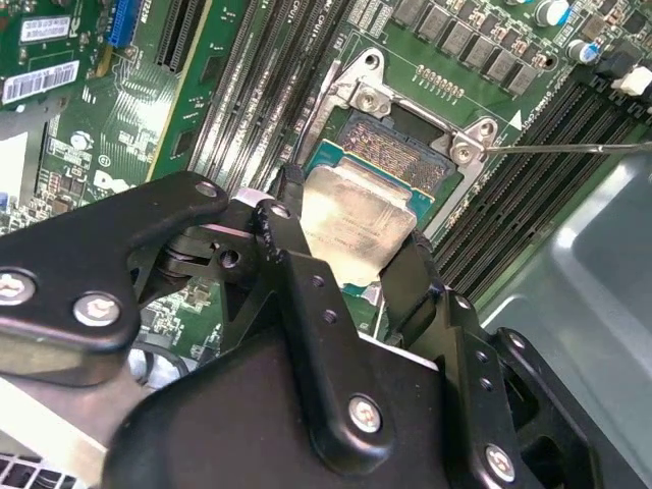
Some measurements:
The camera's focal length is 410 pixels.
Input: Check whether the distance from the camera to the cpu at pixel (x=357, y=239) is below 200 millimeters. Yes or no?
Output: yes
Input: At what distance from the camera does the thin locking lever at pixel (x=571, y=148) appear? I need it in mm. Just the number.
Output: 129
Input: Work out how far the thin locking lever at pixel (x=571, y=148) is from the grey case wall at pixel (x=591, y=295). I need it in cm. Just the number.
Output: 7.3
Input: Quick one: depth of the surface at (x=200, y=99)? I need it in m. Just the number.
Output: 0.146
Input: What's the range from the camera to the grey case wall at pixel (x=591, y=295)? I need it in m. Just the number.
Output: 0.167
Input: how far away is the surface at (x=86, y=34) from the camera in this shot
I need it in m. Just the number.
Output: 0.124
